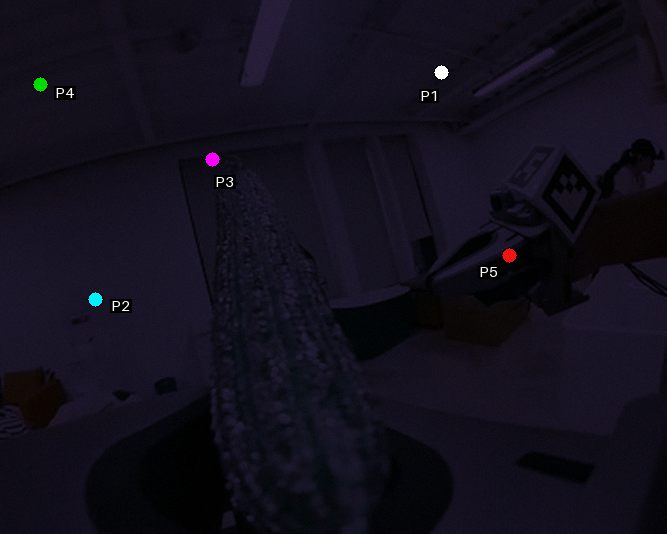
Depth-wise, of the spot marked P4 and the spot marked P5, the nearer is the spot marked P5.
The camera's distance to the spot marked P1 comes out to 303 centimetres.
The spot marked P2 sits 198 centimetres from the camera.
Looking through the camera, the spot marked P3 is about 263 centimetres away.
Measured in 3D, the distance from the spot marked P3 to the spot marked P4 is 188 centimetres.
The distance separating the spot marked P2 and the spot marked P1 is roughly 488 centimetres.
